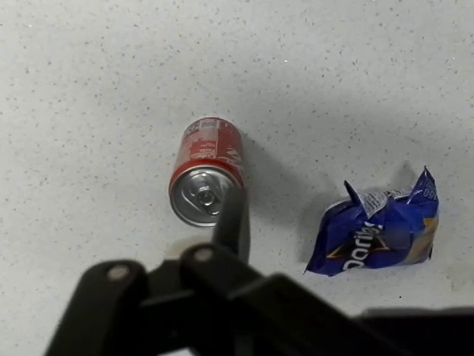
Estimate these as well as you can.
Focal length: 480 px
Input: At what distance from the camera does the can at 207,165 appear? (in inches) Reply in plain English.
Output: From the viewpoint of this photo, the can at 207,165 is 13.8 inches away.
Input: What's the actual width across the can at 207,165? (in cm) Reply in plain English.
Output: The can at 207,165 measures 5.4 centimetres across.
